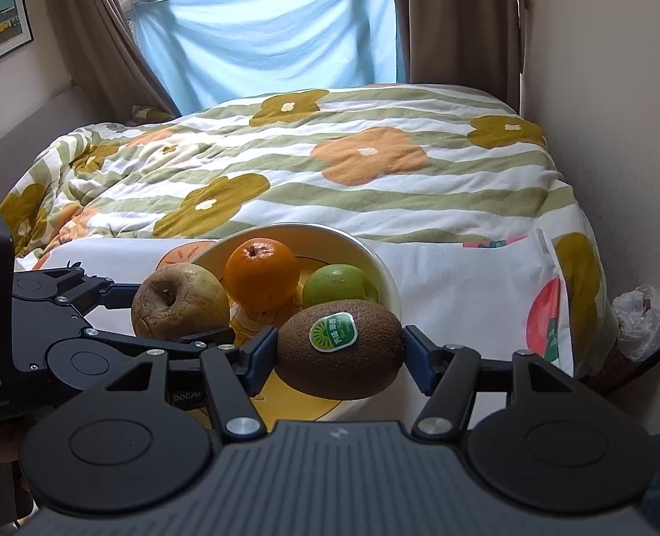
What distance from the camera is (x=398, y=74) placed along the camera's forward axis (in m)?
1.240

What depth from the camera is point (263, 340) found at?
0.392 ft

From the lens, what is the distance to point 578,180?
0.726 metres

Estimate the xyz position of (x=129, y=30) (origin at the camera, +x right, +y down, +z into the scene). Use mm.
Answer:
(-1038, -1195, 1082)

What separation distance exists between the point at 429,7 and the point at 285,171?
2.895ft

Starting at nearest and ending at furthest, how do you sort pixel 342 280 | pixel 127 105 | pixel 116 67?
pixel 342 280 → pixel 116 67 → pixel 127 105

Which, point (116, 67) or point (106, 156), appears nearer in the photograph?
point (106, 156)

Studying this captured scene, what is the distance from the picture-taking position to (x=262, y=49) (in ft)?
4.096

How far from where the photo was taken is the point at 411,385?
0.689ft

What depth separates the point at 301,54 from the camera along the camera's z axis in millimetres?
1258

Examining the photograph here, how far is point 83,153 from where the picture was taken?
40.79 inches

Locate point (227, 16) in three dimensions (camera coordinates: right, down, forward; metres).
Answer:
(-0.487, -1.157, 1.123)

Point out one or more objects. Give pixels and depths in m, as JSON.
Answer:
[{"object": "apple", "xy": [178, 308], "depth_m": 0.171}, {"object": "green oval sticker", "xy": [333, 332], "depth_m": 0.124}]

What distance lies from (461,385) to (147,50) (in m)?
1.924

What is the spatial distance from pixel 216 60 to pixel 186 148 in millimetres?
687

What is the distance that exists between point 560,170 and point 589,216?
0.718 feet

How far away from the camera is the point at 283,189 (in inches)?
27.44
